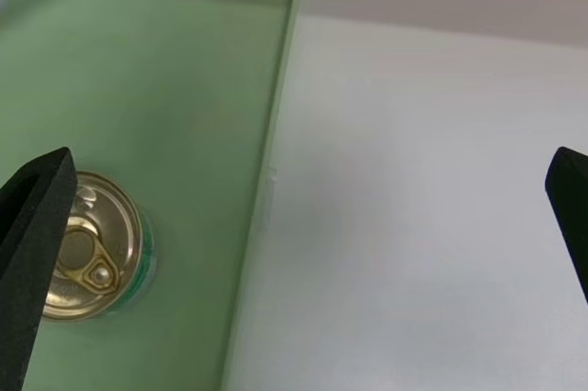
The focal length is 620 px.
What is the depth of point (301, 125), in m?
0.309
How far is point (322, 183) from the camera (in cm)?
30.0
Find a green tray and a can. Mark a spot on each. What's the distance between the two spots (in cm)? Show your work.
Green tray: at (121, 70), depth ≈ 32.3 cm
Can: at (104, 268), depth ≈ 26.4 cm
Difference in the image plane ≈ 9.7 cm
Depth difference = 32.3 − 26.4 = 5.9 cm
Straight-line distance = √(difference in the image plane² + depth difference²) = √(9.7² + 5.9²) = 11.4 cm
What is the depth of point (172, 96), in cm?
31.7
